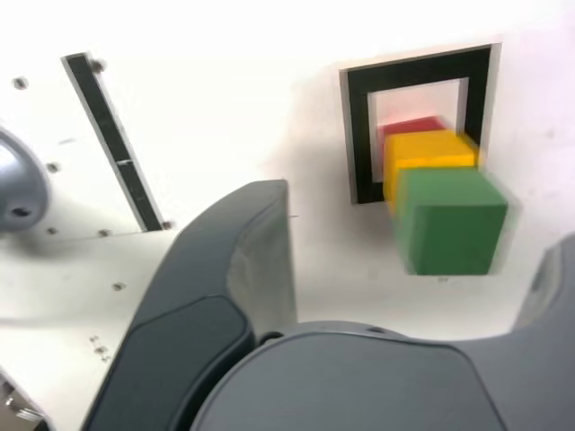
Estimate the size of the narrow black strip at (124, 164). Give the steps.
Actual size ≈ 15.0 cm
Opposite edges: (73, 55), (156, 230)
Size in the image = √((156 − 73)² + (230 − 55)²) = 194 px
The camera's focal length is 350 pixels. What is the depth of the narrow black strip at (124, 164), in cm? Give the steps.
Depth = focal length × actual size / size in the image = 350 × 15.0 / 194 = 27.1 cm
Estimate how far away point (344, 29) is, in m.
0.224
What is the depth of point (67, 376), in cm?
45.4
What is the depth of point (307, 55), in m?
0.234
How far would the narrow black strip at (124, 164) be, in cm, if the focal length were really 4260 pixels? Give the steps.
Depth = focal length × actual size / size in the image = 4260 × 15.0 / 194 = 329.4 cm
